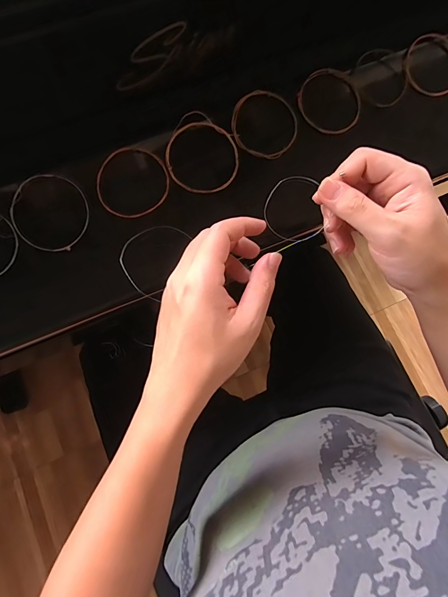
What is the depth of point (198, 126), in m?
0.348
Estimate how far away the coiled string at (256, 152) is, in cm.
36.4
